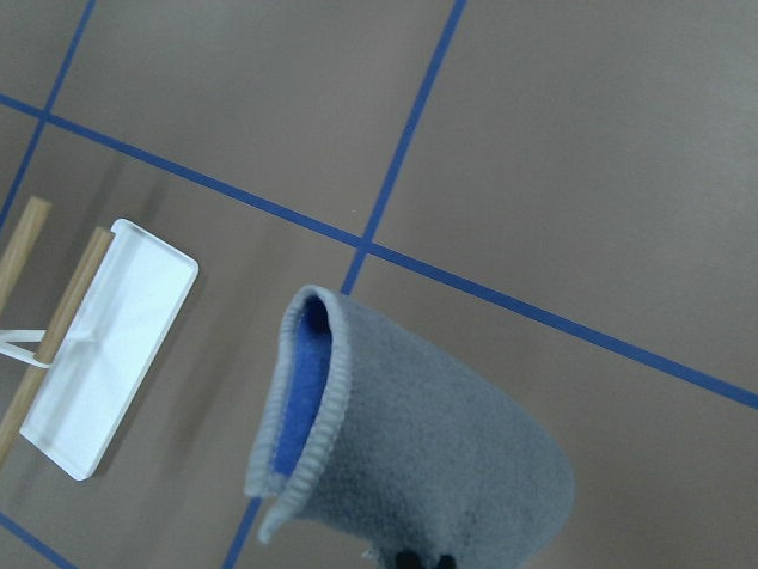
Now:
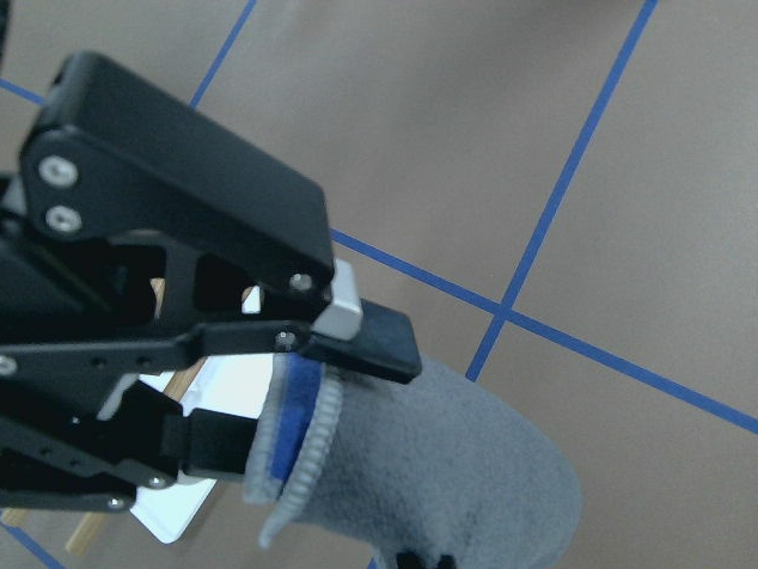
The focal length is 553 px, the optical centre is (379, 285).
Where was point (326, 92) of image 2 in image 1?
[192, 36]
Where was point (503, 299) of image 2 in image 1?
[365, 233]
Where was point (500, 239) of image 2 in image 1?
[359, 175]
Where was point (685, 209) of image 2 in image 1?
[527, 132]
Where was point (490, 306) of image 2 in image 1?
[352, 240]
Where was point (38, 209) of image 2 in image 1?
out of view
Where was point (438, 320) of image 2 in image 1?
[306, 258]
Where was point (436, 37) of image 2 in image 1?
out of view
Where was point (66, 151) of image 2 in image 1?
out of view
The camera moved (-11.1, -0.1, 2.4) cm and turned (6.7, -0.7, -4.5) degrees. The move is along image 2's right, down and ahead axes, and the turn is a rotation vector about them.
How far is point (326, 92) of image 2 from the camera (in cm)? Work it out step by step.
In image 1: (192, 36)
Lens distortion: small
With the camera's turn undone = (192, 36) rotated by (-6.7, 0.7, 4.5) degrees = (224, 98)
Shift in x = 224 - 326 = -102 px
Pixels from centre = 224 - 379 = -155 px
Depth = (focal length × move right - pixels from centre × move ahead) / shift = (553 × (-11.1) - (-155) × 2.4) / (-102) = (-6138.3 - (-372)) / (-102) = -5766.3 / (-102) = 56.5 cm
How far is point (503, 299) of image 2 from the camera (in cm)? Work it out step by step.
In image 1: (365, 233)
Lens distortion: small
With the camera's turn undone = (365, 233) rotated by (-6.7, 0.7, 4.5) degrees = (373, 297)
Shift in x = 373 - 503 = -130 px
Pixels from centre = 373 - 379 = -6 px
Depth = (focal length × move right - pixels from centre × move ahead) / shift = (553 × (-11.1) - (-6) × 2.4) / (-130) = (-6138.3 - (-14.4)) / (-130) = -6123.9 / (-130) = 47.1 cm
